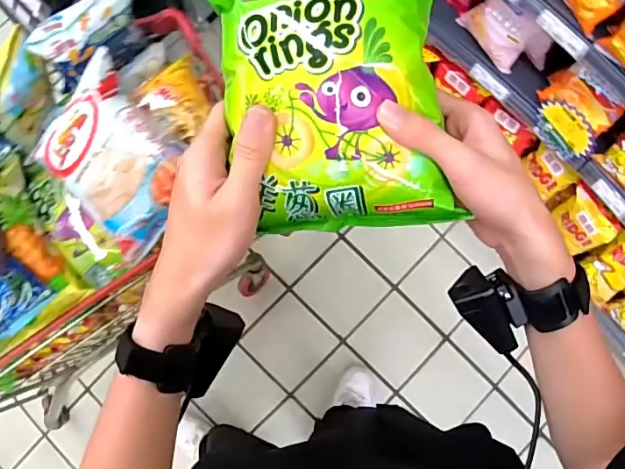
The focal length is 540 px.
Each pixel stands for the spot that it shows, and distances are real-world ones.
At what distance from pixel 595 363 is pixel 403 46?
262 mm

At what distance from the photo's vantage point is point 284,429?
1.372m

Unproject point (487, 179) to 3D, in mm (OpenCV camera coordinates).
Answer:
(107, -35, 320)

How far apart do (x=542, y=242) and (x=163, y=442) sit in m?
0.291

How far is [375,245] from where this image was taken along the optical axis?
157.1 cm

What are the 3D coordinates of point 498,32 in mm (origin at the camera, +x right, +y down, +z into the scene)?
(371, -408, 991)

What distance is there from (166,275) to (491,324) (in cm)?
22.5

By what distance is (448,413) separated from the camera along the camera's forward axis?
1363 millimetres

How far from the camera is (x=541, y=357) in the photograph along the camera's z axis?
14.58 inches

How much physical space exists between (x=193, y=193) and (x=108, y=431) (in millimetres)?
172

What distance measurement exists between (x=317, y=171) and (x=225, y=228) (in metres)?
0.065

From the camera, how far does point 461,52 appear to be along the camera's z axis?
1.116m

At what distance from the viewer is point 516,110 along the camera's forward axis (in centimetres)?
110.1

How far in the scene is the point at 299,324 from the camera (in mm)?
1463

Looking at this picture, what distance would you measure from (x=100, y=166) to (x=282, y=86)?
382 mm

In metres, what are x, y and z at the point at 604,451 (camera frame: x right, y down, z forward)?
(0.241, 0.174, 0.373)

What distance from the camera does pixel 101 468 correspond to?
0.330m

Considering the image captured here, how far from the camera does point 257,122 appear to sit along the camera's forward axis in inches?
12.49
